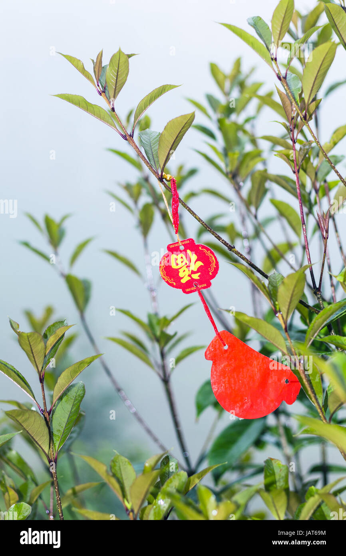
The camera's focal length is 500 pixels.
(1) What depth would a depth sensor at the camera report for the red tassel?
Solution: 16.6 inches
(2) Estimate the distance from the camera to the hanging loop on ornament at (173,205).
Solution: 16.6 inches
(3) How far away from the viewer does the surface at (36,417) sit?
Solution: 16.5 inches
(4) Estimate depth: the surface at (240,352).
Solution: 16.7 inches
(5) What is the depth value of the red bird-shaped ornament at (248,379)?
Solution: 16.3 inches
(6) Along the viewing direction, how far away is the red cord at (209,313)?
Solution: 16.7 inches
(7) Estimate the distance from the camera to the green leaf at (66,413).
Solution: 16.9 inches
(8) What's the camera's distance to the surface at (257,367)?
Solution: 16.4 inches
